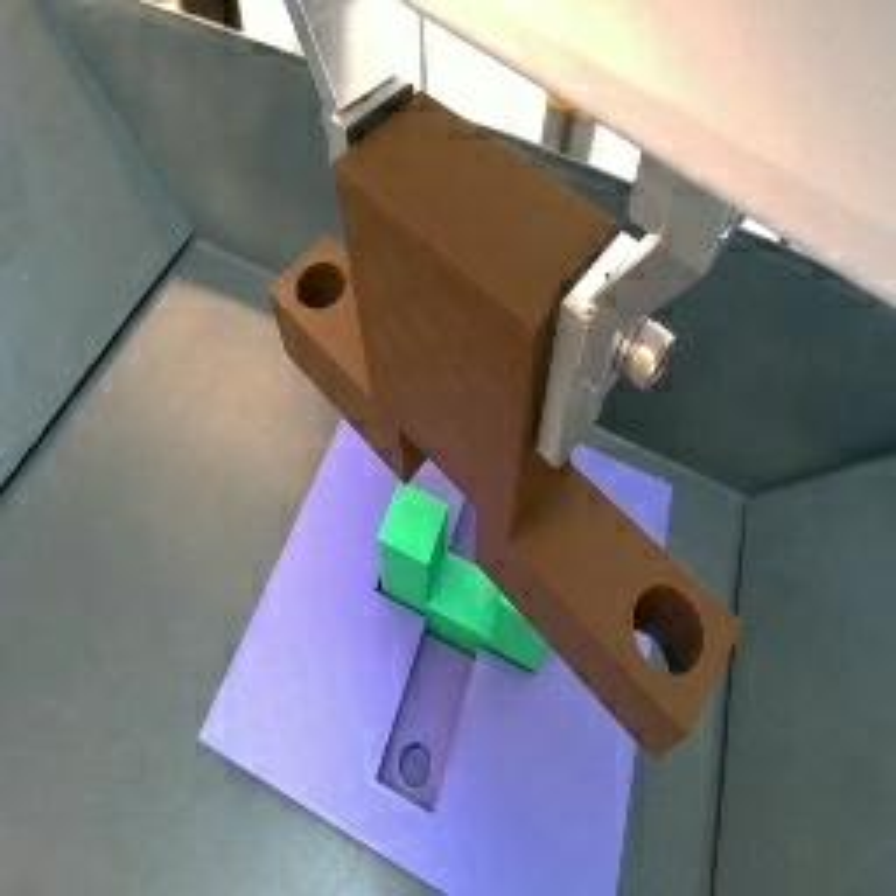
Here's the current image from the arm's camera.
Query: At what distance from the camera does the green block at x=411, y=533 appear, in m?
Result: Looks like 0.298 m.
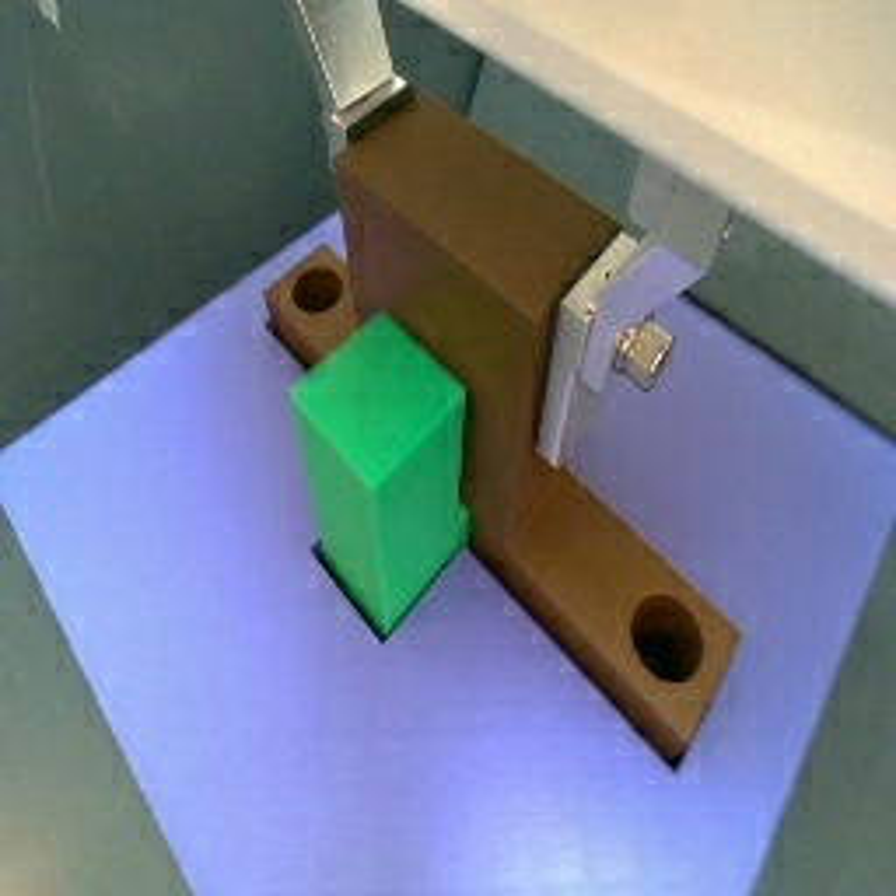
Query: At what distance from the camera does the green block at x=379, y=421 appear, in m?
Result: Looks like 0.126 m.
